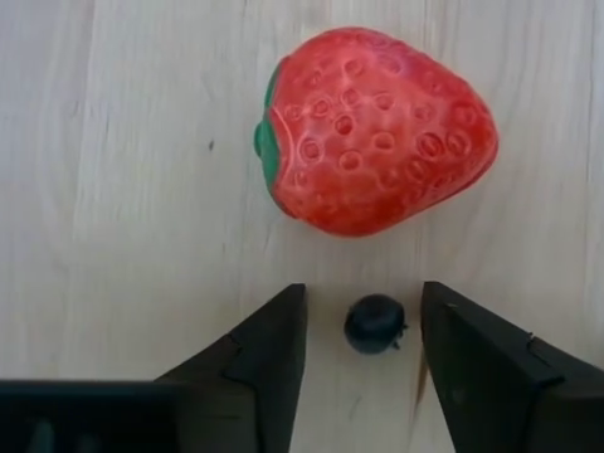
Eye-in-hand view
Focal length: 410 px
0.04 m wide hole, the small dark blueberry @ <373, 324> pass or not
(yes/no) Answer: Yes.
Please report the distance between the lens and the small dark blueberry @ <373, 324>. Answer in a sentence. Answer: From the viewpoint of this photo, the small dark blueberry @ <373, 324> is 0.100 m away.
